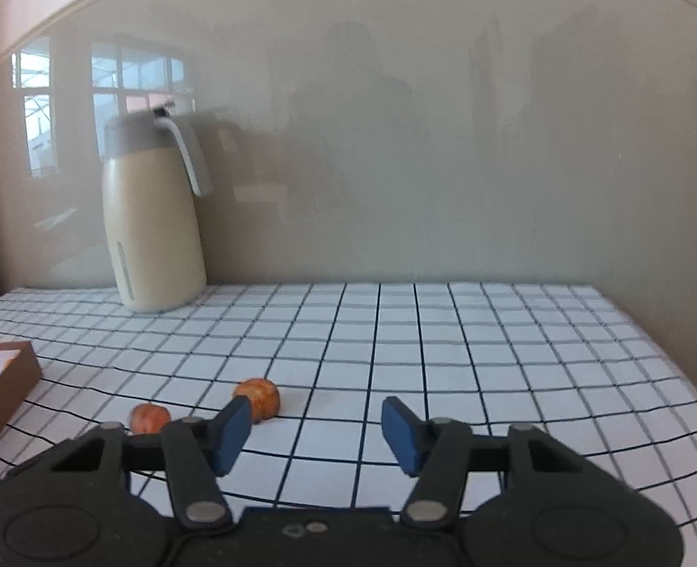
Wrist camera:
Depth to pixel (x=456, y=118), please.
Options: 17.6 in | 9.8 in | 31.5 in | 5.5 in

17.6 in

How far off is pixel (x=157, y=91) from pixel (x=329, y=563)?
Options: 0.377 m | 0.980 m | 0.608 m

0.608 m

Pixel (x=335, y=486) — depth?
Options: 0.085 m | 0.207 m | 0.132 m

0.207 m

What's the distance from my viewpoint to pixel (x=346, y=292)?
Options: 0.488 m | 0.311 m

0.488 m

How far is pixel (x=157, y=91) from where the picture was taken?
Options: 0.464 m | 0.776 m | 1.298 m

0.464 m

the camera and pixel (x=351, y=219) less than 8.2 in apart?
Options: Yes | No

No

